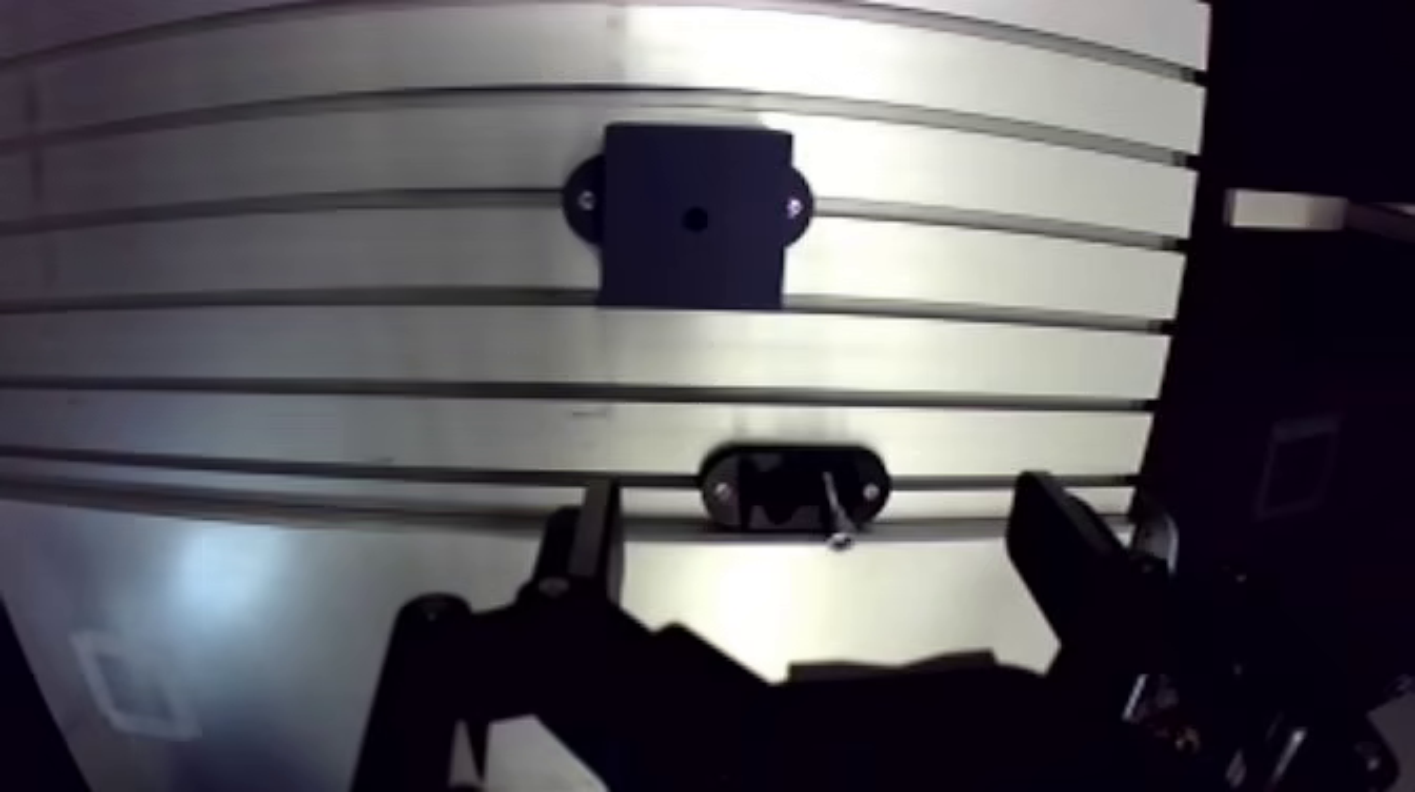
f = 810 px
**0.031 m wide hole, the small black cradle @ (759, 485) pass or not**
No

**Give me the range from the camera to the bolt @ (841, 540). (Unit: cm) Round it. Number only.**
43

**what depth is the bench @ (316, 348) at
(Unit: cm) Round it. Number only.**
40

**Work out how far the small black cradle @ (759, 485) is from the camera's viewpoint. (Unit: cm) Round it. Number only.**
42

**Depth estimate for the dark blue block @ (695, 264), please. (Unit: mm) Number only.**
322

